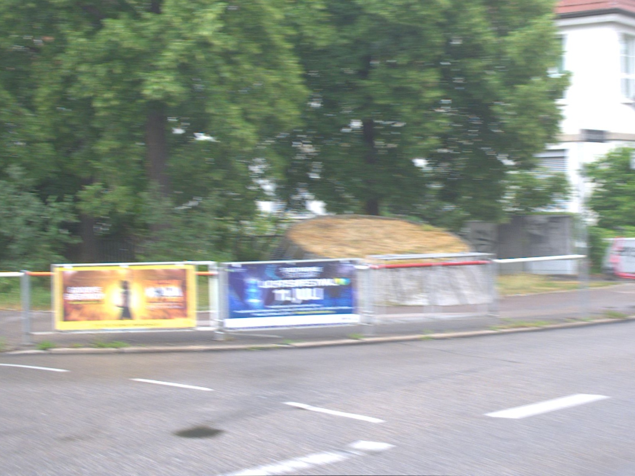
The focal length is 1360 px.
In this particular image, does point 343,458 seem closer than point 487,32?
Yes

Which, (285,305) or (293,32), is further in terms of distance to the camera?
(293,32)

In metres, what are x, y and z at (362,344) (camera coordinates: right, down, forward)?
(0.59, 1.39, 17.76)

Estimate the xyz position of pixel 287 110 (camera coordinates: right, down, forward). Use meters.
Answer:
(-0.58, -2.40, 25.79)

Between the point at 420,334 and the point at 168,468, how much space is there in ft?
33.7

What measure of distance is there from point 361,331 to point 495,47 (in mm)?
13717

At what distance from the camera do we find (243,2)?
2472 centimetres

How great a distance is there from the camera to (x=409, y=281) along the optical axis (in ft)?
76.3

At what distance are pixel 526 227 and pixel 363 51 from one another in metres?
6.96

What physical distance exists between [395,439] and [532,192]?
86.5ft

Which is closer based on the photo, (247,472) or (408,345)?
(247,472)

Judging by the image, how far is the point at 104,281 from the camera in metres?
18.3

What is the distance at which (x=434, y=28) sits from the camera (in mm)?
29504

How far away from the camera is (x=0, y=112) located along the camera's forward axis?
1150 inches

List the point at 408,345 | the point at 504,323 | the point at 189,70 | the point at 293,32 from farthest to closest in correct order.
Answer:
1. the point at 293,32
2. the point at 189,70
3. the point at 504,323
4. the point at 408,345

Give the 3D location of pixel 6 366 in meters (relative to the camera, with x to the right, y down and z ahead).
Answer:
(-3.50, 1.44, 15.33)

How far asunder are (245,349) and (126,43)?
7.24 metres

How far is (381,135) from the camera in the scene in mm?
32207

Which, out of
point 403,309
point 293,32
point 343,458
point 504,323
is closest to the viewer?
point 343,458

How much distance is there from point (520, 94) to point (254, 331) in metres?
13.3

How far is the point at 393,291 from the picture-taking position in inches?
912

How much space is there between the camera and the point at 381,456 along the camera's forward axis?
8684 mm

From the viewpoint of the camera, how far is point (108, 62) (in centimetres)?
2247
